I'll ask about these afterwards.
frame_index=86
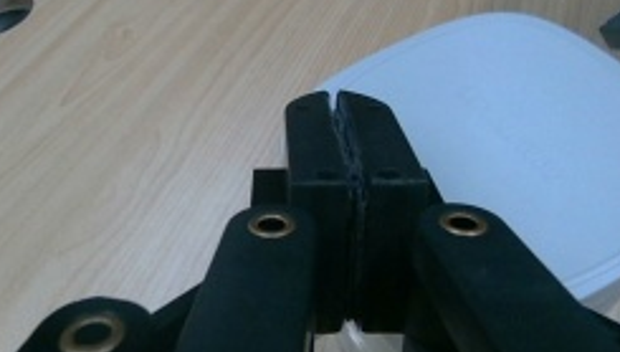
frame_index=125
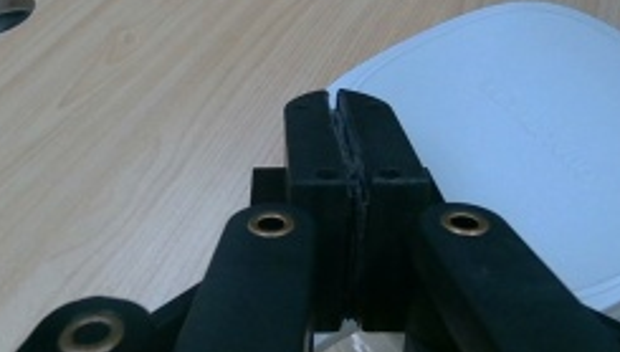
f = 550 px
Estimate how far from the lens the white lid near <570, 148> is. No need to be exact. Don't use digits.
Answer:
One hundred ten millimetres
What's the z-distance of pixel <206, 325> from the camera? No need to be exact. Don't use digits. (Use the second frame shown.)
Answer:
Fifty-nine millimetres
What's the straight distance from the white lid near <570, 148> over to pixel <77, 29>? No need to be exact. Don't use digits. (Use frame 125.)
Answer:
Three hundred six millimetres
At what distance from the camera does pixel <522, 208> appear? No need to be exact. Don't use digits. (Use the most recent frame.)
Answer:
One hundred four millimetres
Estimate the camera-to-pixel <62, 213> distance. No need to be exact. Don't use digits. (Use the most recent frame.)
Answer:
Two hundred forty-eight millimetres
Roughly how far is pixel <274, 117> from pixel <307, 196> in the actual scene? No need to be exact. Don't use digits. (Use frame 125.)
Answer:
Two hundred three millimetres
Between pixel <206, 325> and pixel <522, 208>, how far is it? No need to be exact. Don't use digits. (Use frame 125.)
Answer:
Sixty-nine millimetres
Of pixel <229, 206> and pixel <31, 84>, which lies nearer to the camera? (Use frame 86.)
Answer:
Pixel <229, 206>
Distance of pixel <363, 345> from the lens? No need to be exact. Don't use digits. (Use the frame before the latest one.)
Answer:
Two hundred nine millimetres
